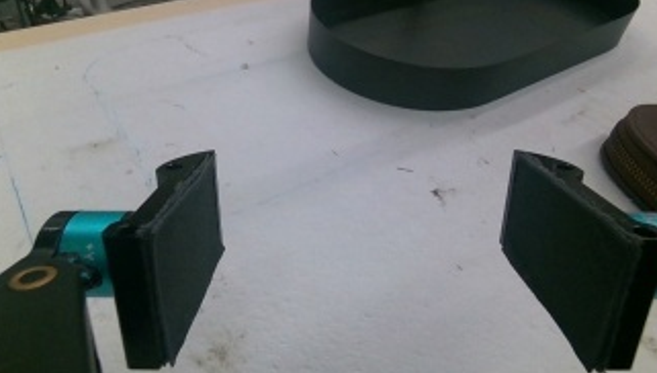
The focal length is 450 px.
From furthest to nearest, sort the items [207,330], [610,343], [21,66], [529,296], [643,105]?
[21,66], [643,105], [529,296], [207,330], [610,343]

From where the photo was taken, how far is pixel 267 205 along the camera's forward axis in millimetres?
209

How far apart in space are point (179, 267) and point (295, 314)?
0.316ft

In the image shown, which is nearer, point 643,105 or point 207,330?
point 207,330

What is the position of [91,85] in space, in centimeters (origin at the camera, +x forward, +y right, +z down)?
(26.7, -14.5, -6.2)

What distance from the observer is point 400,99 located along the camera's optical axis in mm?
270

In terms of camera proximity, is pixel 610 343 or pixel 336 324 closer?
pixel 610 343

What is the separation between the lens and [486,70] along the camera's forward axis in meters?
0.263

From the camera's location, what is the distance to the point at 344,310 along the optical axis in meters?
0.174

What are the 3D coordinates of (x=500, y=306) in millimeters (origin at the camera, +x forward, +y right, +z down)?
(180, 69, 48)

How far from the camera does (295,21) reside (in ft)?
1.142

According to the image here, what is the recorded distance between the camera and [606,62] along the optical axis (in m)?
0.339

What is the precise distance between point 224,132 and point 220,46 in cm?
9.8

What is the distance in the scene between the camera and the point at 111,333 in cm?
16.0

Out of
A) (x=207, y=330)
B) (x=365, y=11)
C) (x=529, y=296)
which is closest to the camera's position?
(x=207, y=330)

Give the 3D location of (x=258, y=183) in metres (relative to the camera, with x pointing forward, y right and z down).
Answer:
(0.219, -0.034, -0.002)

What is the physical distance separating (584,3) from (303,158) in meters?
0.340

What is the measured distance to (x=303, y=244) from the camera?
0.195 meters

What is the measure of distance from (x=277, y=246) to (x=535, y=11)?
351 mm

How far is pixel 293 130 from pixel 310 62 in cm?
7.8

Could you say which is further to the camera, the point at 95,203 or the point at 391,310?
the point at 95,203

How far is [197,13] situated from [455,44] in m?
0.204

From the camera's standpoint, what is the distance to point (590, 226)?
0.259 ft
